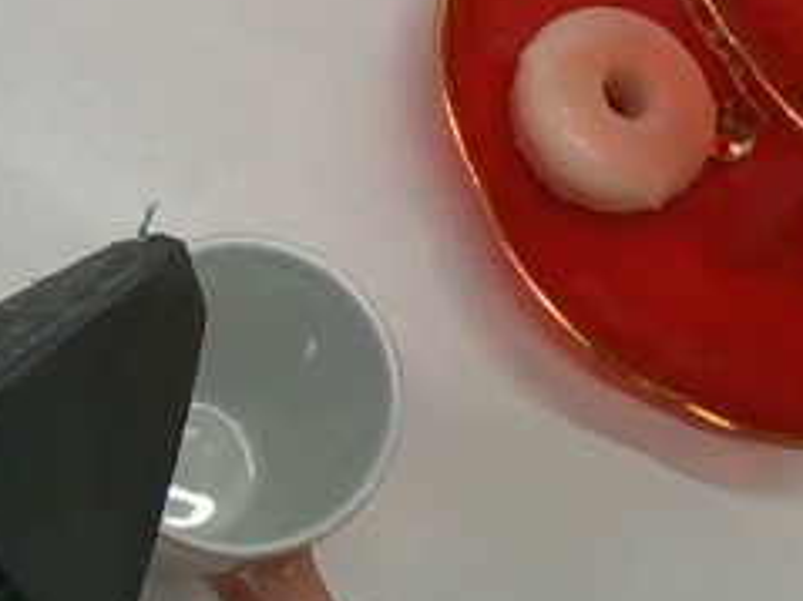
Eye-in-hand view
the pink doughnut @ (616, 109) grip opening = 67 mm.
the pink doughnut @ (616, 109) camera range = 436 mm.
